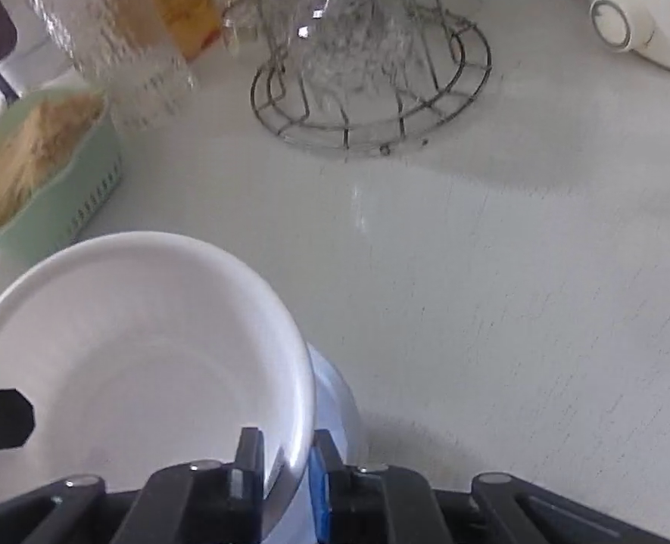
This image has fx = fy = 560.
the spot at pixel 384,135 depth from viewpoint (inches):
13.2
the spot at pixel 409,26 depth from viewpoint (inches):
10.7
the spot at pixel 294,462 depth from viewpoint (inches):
4.8
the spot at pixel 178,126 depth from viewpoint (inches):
15.8
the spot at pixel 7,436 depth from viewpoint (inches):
5.4
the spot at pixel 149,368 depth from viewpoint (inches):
6.8
